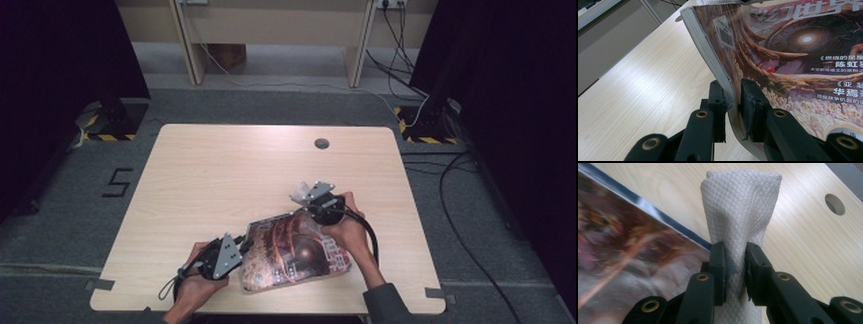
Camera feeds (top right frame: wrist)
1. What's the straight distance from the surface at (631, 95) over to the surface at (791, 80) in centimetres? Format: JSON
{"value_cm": 28.8}
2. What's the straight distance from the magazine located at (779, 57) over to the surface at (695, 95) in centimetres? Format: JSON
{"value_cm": 12.8}
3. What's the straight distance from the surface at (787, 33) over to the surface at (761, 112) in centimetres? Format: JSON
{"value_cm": 18.3}
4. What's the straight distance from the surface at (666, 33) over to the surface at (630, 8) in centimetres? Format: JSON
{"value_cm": 141.8}
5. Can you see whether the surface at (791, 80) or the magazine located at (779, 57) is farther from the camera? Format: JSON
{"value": "magazine located at (779, 57)"}
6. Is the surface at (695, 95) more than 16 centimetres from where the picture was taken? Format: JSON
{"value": true}
